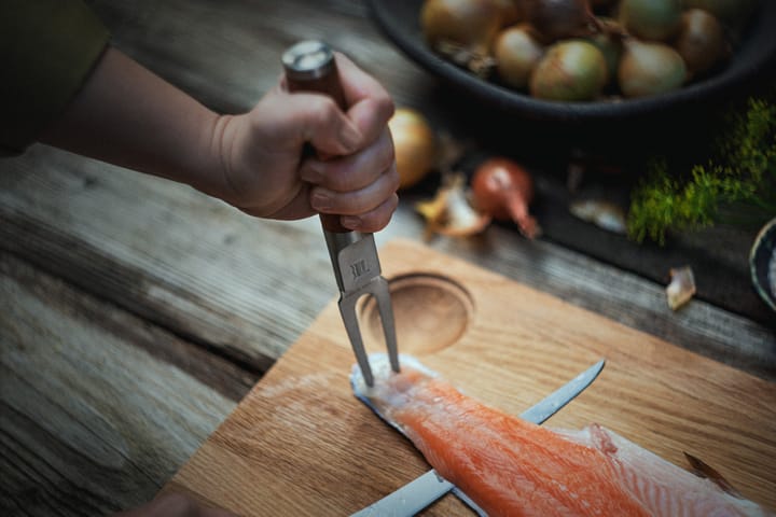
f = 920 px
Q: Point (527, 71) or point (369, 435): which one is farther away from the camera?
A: point (527, 71)
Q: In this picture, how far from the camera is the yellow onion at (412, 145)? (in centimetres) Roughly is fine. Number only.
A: 78
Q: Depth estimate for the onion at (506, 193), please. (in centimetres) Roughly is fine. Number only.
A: 77
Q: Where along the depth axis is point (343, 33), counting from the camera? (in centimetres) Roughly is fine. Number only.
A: 99
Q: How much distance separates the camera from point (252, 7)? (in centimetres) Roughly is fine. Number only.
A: 104
